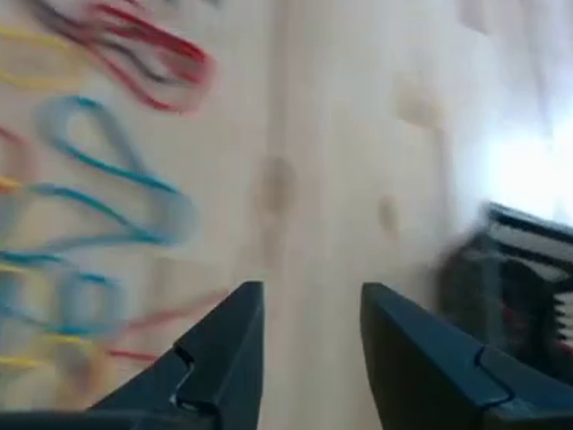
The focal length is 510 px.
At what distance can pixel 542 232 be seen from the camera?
0.853 ft

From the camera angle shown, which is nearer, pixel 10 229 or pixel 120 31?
pixel 10 229

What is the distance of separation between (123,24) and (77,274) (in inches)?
5.25

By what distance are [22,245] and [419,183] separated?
8.44 inches

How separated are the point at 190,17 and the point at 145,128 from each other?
0.076 metres

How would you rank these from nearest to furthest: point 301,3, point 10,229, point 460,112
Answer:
point 10,229, point 301,3, point 460,112

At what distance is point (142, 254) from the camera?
22.6 centimetres

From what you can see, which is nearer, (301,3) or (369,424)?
(369,424)

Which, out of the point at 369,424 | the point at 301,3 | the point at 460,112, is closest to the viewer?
the point at 369,424

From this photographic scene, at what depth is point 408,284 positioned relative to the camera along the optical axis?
27.8cm

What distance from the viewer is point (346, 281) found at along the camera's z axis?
0.263m

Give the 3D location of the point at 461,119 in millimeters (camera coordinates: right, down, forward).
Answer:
(115, -63, 338)

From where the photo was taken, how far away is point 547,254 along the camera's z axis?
0.920ft

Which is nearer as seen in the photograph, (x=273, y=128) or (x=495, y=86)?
(x=273, y=128)

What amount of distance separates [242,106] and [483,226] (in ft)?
0.449

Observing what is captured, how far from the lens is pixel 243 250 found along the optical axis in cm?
24.6

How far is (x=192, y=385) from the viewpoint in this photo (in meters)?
0.062

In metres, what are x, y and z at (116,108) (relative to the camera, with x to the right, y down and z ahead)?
(-0.082, -0.051, 0.244)

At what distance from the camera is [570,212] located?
1.152 ft

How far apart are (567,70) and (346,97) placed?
217 millimetres

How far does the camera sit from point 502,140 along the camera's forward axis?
34.7 cm

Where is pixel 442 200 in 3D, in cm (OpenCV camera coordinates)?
(9.4, -0.9, 30.8)

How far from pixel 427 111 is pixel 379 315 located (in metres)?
0.260
